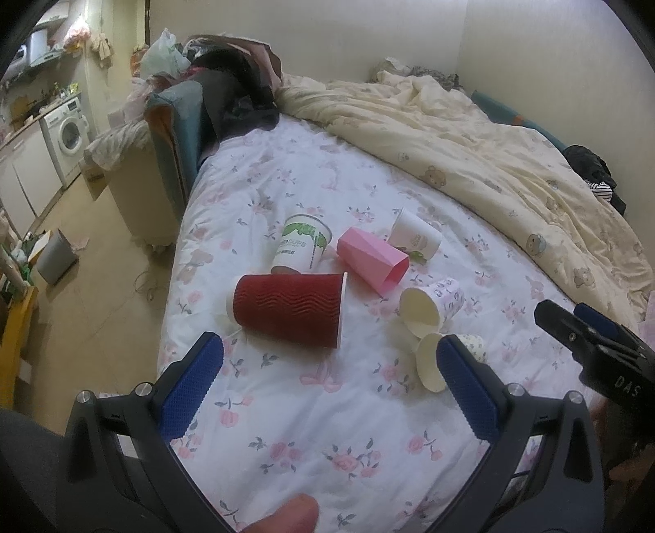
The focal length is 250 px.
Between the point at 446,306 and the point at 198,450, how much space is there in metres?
0.318

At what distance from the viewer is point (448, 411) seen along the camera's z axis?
0.240 m

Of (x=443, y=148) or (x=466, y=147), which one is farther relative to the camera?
(x=466, y=147)

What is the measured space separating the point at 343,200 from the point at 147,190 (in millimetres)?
636

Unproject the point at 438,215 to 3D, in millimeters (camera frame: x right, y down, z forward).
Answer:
(231, -101, 494)

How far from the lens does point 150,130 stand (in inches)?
13.97

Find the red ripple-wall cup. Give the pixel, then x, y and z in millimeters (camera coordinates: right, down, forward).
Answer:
(289, 309), at (-40, 46, 247)

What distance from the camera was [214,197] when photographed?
1.399 ft

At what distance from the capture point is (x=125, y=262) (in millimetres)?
894

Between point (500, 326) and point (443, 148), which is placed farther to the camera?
point (443, 148)

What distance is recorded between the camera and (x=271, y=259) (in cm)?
37.1

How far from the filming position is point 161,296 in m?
0.825

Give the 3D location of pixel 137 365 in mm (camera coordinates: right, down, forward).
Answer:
(-685, 367, 651)

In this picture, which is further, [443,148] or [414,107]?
[414,107]

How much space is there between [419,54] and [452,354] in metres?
1.861

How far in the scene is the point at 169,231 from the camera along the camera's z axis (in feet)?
2.636

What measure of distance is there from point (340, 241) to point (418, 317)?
0.154 m

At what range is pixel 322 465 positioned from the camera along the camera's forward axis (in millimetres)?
193
